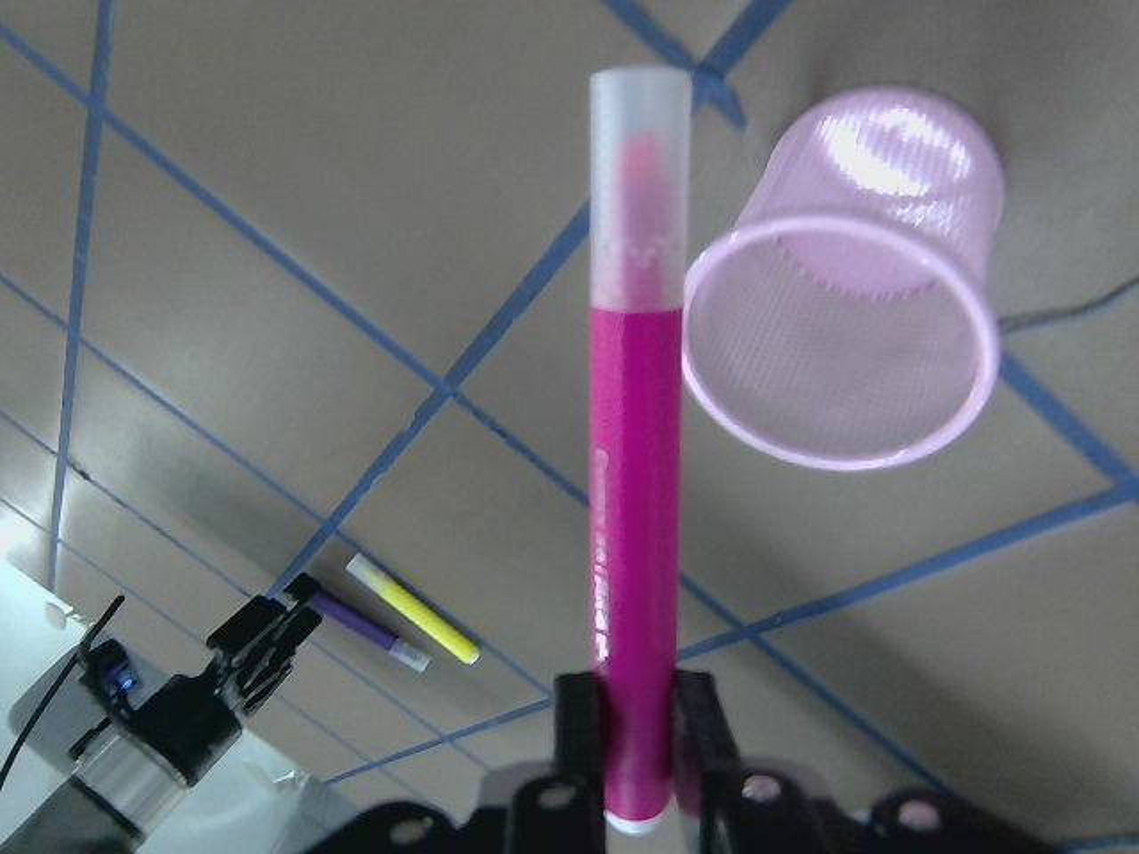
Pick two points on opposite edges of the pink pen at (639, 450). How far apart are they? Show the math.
Actual size ≈ 1.4 cm
Endpoints: (589, 450), (678, 451)
Size in the image = √((678 - 589)² + (451 - 450)²) = 89 px
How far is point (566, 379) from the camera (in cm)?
43.4
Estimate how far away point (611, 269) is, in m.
0.12
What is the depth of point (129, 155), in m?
0.46
